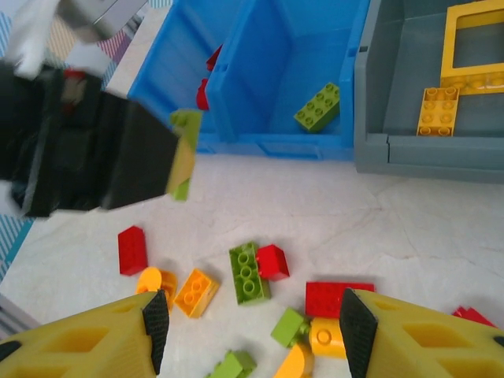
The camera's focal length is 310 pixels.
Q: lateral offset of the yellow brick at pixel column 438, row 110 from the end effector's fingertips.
It's 19 centimetres to the right.
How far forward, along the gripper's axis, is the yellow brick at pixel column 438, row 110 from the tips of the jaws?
That'd be 25 centimetres.
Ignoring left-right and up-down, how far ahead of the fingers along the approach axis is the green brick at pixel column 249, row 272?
20 centimetres more.
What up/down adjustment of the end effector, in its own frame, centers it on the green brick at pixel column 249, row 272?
Go 16 centimetres down.
